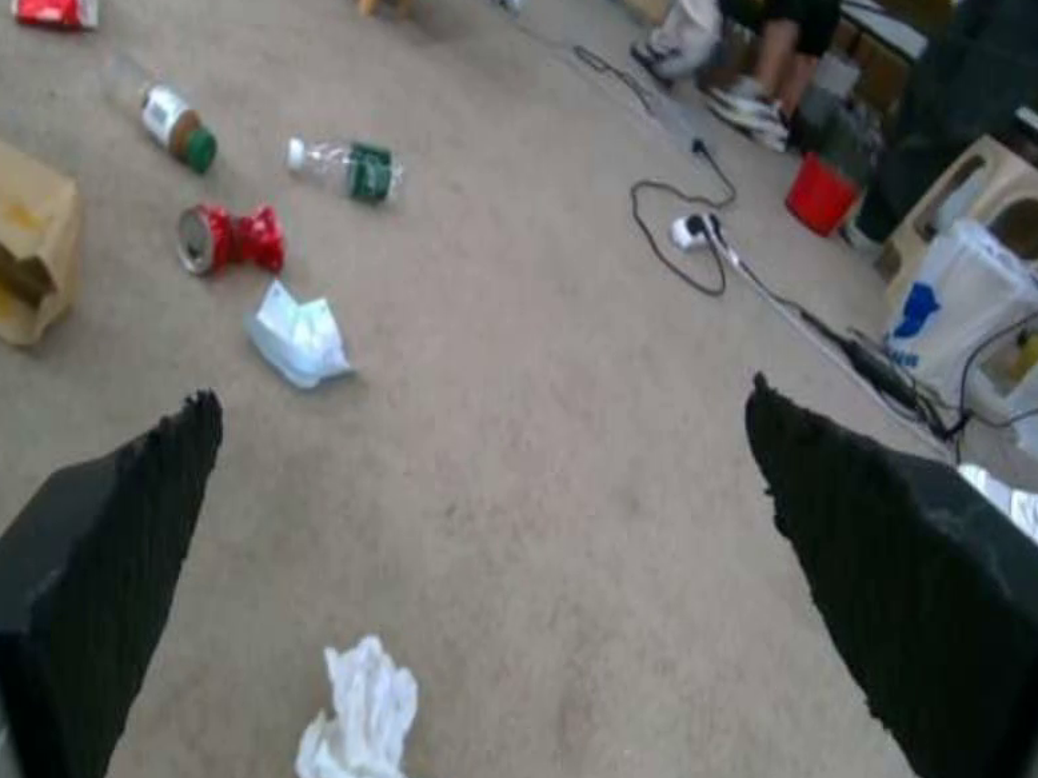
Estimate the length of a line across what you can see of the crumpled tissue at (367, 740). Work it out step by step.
Actual size ≈ 8.6 cm
Edge pixels: (297, 755), (409, 732)
Apparent size = √((409 - 297)² + (755 - 732)²) = 114 px
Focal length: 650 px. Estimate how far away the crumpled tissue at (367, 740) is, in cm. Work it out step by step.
Depth = focal length · actual size / apparent size = 650 · 8.6 / 114 = 49.0 cm
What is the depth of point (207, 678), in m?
0.471
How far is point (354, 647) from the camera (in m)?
0.535
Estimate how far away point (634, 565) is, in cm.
75.3
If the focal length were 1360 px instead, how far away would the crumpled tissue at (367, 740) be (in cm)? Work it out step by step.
Depth = focal length · actual size / apparent size = 1360 · 8.6 / 114 = 102.6 cm
